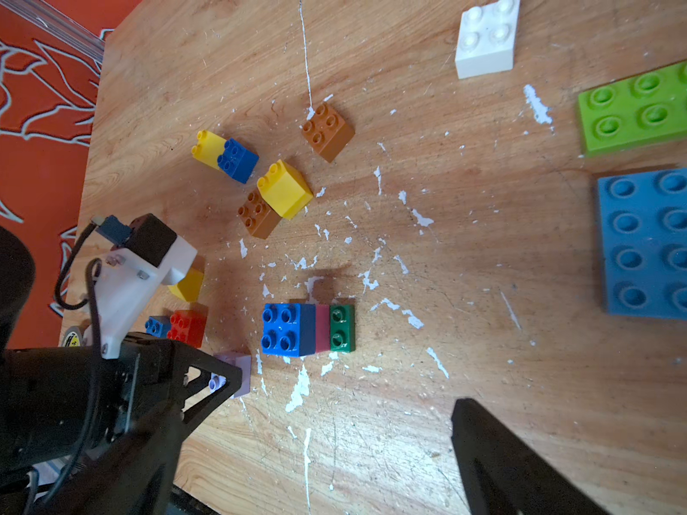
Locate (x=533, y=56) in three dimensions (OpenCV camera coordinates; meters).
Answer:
(0.117, -0.117, 0.190)

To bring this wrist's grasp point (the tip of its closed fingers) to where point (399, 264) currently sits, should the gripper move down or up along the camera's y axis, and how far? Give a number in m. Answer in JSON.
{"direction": "up", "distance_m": 0.044}

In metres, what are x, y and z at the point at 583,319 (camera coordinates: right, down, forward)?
(0.123, 0.030, 0.164)

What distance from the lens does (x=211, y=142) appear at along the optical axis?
299 millimetres

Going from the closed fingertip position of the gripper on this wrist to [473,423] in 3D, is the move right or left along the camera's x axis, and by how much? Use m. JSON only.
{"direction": "right", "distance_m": 0.046}

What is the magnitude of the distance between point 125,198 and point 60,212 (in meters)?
0.259

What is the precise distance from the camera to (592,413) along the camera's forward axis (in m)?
0.157

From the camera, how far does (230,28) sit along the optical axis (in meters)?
0.359

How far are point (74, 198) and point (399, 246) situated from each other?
728 millimetres

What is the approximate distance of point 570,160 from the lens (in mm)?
175

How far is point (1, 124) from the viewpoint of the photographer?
0.481m

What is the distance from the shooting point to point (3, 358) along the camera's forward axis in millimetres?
130

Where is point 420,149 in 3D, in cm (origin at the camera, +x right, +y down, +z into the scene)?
(5.5, -7.4, 21.6)

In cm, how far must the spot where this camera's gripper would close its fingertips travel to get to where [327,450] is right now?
15.0

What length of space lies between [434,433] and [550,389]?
68mm

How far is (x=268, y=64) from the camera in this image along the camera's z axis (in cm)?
31.2

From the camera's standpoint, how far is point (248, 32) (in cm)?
33.8

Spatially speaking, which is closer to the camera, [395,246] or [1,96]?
[395,246]

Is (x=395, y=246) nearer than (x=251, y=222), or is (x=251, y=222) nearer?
(x=395, y=246)

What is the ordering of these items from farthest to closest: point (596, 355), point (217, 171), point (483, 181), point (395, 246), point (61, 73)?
point (61, 73) > point (217, 171) > point (395, 246) > point (483, 181) > point (596, 355)

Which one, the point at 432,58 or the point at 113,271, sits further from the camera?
the point at 432,58

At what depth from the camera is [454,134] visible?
206 millimetres

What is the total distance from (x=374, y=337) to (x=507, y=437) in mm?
136

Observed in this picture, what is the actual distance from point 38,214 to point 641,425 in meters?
0.847

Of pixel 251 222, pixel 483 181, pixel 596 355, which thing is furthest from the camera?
pixel 251 222

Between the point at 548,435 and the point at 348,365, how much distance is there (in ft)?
0.386

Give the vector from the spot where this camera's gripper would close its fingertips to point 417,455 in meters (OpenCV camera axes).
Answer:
(0.054, 0.068, 0.095)
